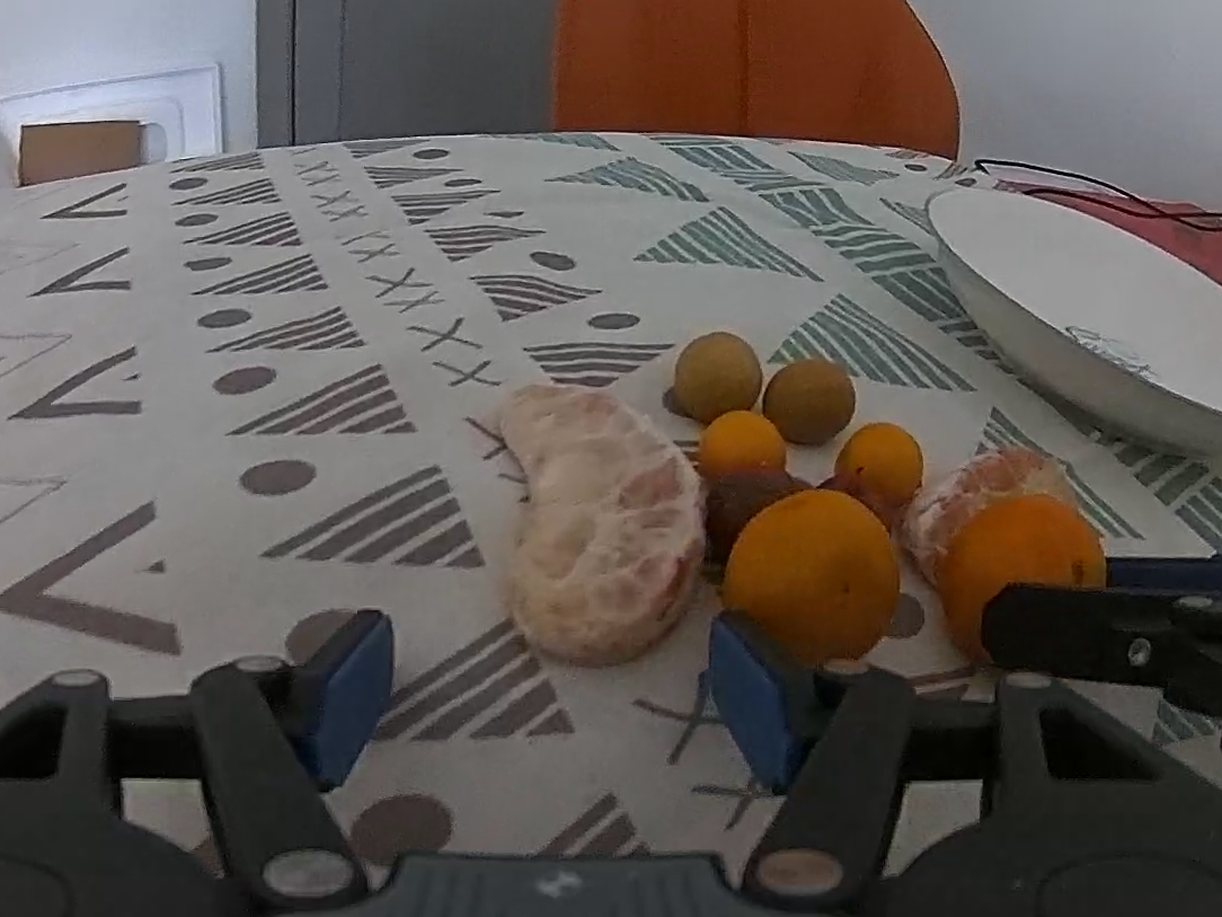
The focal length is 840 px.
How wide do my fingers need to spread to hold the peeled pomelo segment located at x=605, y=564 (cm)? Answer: 4.1 centimeters, roughly.
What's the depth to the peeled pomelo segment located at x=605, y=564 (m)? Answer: 0.173 meters, roughly.
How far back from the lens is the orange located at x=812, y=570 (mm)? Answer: It's 155 millimeters away.
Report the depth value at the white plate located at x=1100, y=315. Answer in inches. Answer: Approximately 13.6 inches.
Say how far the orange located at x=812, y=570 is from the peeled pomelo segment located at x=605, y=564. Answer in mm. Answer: Straight line: 43 millimeters.
